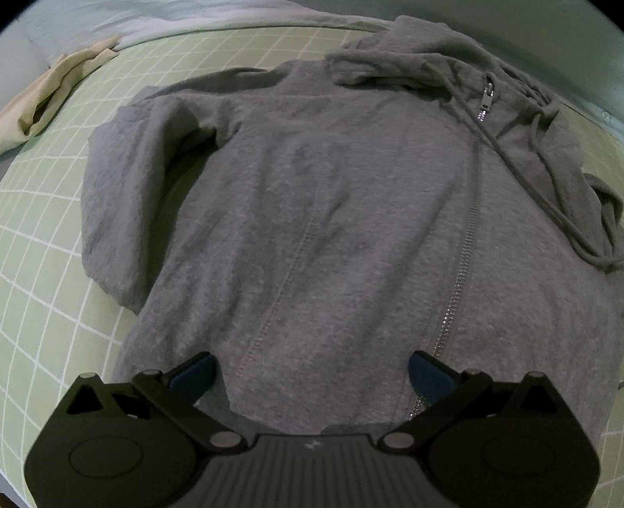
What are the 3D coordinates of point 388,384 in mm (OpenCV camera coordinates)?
(39, 66, 134)

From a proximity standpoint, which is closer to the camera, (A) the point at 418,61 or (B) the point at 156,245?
(B) the point at 156,245

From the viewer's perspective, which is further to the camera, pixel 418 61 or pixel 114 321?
pixel 418 61

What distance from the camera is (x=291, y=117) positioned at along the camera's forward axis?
21.2 cm

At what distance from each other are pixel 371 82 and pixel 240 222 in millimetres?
186

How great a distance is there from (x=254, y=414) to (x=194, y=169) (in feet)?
0.530

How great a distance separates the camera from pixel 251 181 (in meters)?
0.181

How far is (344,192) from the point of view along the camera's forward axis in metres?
0.181

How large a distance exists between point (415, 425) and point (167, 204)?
0.185m

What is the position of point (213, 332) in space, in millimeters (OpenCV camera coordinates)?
(-51, 40, 140)

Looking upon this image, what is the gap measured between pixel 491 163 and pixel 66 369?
35.6 cm

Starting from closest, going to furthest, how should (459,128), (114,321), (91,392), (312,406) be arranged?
(91,392) → (312,406) → (114,321) → (459,128)

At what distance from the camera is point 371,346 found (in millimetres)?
143

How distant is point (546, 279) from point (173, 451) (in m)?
0.223

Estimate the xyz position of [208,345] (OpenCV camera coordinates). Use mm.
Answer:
(-54, 46, 138)

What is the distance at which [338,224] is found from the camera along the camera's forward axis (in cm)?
17.1

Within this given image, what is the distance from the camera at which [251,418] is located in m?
0.125

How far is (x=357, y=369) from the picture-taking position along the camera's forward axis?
13.8 centimetres

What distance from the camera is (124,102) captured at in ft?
0.816

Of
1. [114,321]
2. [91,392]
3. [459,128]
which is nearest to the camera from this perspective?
[91,392]

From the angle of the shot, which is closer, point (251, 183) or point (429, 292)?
point (429, 292)

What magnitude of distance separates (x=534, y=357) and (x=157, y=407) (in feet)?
0.645

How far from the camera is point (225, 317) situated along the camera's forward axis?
144 mm
